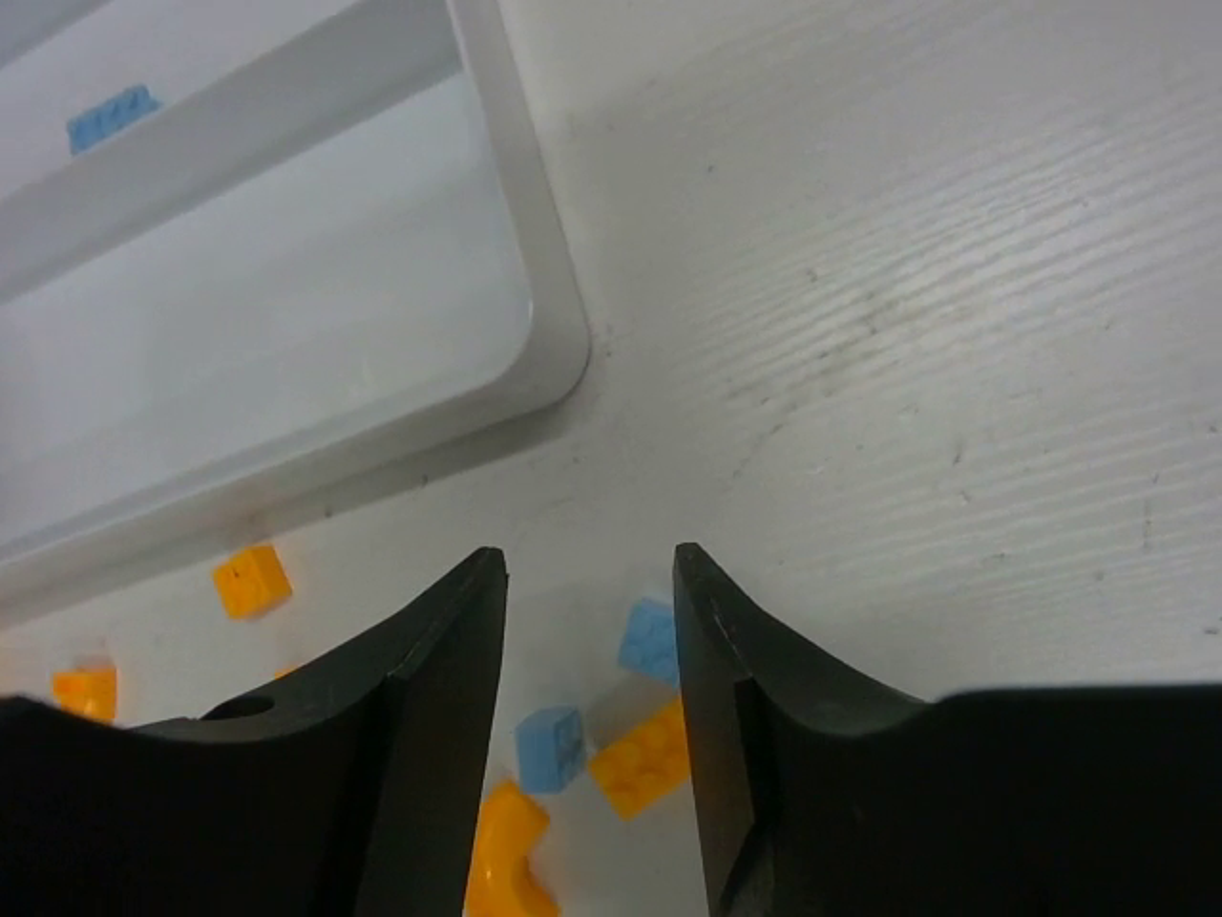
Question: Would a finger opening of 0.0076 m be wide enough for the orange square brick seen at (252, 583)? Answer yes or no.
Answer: no

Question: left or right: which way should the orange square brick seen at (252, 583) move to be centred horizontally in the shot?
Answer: right

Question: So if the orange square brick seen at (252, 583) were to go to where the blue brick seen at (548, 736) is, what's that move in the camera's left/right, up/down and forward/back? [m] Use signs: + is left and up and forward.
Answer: -0.085, -0.031, -0.032

